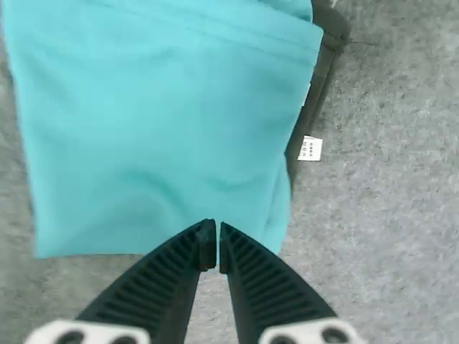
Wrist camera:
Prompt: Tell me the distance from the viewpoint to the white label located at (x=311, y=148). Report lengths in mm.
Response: Maybe 200 mm.

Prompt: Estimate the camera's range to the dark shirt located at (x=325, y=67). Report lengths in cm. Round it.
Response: I'd estimate 19 cm.

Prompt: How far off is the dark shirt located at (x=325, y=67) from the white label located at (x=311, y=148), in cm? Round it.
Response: Somewhere around 5 cm.

